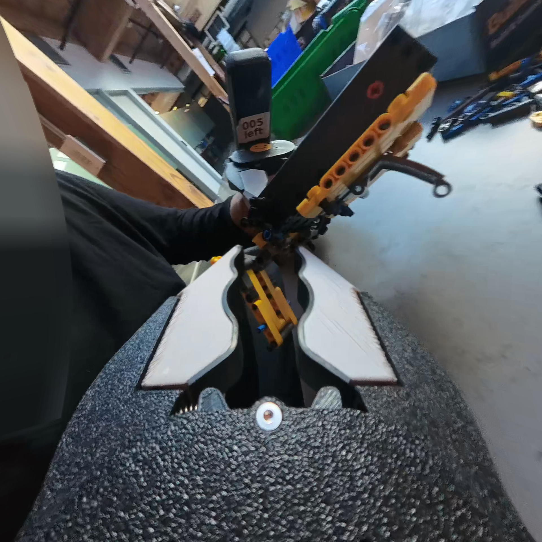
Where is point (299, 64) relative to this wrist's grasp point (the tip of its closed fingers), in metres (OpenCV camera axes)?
(0.082, -0.581, 0.501)

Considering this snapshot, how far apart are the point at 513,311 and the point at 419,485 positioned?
130 mm

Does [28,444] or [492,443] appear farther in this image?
[28,444]

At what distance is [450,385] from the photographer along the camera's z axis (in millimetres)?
62

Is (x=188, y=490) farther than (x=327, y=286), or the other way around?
(x=327, y=286)

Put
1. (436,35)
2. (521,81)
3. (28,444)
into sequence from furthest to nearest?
1. (436,35)
2. (521,81)
3. (28,444)

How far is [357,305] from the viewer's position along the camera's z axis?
8.9cm

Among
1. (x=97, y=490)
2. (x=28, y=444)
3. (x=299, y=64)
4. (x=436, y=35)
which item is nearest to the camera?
(x=97, y=490)

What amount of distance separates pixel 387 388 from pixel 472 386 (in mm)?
93

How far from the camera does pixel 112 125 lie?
2.776 ft

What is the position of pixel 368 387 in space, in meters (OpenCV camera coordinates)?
(0.026, 0.032, 0.062)

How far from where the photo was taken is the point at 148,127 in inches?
167.49

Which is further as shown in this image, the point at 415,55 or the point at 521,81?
the point at 521,81

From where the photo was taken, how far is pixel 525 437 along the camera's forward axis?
0.316 ft

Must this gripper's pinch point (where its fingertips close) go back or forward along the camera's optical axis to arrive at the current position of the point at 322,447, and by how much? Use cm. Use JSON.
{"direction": "back", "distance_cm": 10.6}

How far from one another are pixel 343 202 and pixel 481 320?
10.2cm

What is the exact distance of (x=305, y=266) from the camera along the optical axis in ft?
0.375

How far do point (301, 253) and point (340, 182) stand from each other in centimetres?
4.1

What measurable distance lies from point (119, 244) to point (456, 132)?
1.375 ft

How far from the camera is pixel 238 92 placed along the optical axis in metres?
0.225

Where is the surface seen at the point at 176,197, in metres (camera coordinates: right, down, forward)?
(-0.391, -0.304, 0.943)

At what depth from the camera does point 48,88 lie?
2.321 feet

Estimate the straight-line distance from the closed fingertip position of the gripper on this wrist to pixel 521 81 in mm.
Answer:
272

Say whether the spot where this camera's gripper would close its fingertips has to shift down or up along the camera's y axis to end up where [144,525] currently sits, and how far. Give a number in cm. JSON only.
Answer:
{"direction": "down", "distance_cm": 5.6}

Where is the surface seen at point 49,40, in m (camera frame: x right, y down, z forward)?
(-3.204, -3.331, 3.286)

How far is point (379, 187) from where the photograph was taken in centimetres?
25.5

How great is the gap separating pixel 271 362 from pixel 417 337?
0.419ft
